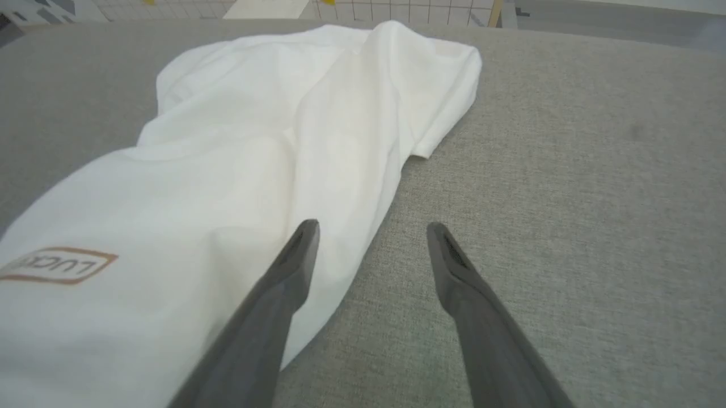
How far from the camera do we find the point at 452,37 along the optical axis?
24.5 centimetres

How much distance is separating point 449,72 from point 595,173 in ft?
0.34

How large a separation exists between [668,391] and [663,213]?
0.295 feet

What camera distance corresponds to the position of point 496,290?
134mm

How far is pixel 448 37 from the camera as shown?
0.806ft

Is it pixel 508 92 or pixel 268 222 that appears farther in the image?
pixel 508 92

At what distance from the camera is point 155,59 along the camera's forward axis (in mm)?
277

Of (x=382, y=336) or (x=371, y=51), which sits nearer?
(x=382, y=336)

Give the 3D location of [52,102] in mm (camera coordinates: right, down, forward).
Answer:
(-306, -99, 260)

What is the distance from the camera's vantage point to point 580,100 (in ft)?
0.63

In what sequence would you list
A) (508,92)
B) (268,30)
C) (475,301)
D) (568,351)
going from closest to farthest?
(475,301) < (568,351) < (508,92) < (268,30)

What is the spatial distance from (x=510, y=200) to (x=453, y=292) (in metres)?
0.10

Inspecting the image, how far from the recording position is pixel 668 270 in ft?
0.43

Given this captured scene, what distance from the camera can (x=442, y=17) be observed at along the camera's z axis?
0.68 m

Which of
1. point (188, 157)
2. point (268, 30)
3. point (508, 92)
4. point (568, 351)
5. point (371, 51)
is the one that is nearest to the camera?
point (568, 351)

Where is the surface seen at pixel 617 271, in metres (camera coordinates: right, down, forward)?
(0.125, 0.034, 0.134)

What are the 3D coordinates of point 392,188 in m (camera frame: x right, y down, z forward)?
(0.015, -0.008, 0.144)

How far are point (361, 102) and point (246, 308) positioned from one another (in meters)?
0.13

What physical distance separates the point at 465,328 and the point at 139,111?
0.947 ft

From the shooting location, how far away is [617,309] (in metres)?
0.13

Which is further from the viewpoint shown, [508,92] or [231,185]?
[508,92]

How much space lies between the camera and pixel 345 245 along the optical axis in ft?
0.42
